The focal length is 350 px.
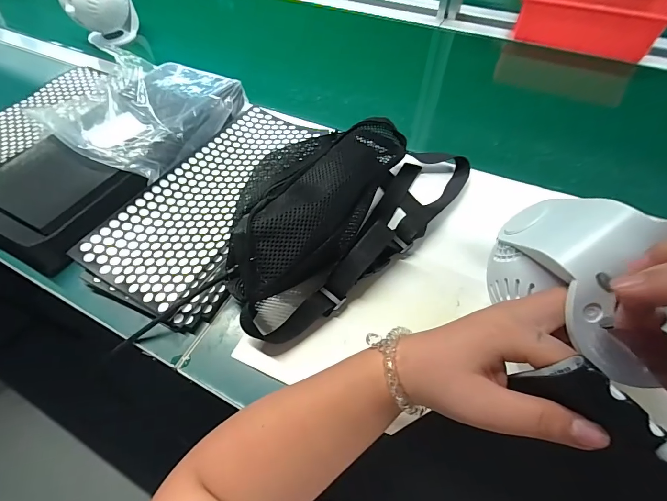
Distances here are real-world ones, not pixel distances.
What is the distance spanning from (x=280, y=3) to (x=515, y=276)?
3.322 feet

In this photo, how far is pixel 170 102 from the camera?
0.480m

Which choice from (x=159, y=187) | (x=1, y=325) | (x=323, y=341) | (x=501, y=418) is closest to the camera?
(x=501, y=418)

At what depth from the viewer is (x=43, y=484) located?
3.085 feet

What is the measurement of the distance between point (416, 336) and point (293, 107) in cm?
96.2

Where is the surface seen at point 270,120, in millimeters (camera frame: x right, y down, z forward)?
(-95, -194, 529)

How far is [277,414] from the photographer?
24.4 centimetres

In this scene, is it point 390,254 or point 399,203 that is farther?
point 399,203

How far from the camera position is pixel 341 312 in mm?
358

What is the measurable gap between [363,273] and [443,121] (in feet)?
2.347

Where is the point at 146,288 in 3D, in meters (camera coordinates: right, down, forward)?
(-0.194, 0.040, 0.362)

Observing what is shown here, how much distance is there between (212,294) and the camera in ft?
1.189

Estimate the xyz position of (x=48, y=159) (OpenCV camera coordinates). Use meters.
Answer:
(-0.356, -0.113, 0.434)

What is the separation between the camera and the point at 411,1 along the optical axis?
2.732ft

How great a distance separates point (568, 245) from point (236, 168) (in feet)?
1.285

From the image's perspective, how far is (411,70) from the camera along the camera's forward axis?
86.1cm

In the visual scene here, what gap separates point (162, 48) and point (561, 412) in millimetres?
1203

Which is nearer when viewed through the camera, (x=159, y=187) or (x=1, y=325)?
(x=159, y=187)

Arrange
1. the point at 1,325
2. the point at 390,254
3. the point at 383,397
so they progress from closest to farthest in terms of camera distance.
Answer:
1. the point at 383,397
2. the point at 390,254
3. the point at 1,325

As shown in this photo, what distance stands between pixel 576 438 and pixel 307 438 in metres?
0.154

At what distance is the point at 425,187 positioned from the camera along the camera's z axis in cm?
45.7

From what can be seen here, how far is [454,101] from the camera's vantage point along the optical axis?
87.8cm
